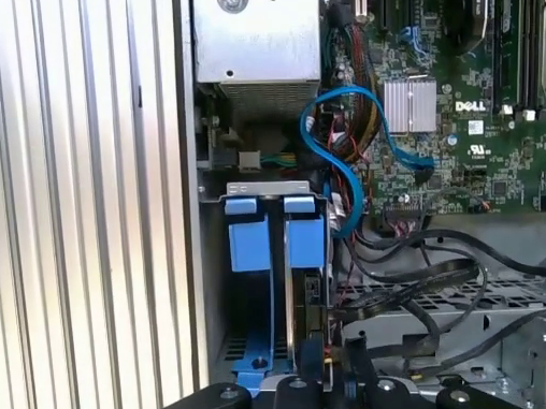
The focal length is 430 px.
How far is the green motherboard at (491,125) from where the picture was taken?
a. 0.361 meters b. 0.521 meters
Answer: a. 0.361 meters
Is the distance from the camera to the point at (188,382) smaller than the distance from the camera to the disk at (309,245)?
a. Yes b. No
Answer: b. No
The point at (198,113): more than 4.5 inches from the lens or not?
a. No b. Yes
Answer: b. Yes
